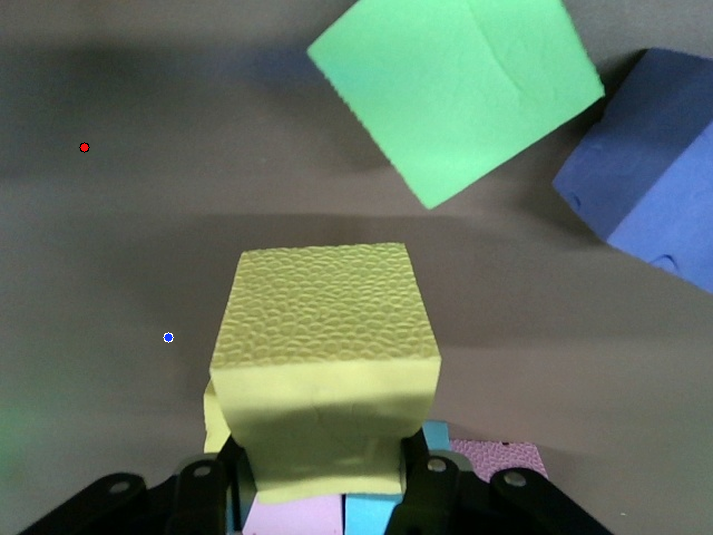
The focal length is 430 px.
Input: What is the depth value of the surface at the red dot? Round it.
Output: 19 centimeters
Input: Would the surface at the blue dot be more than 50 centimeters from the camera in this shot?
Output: no
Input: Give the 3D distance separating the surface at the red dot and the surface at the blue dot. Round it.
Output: 11 centimeters
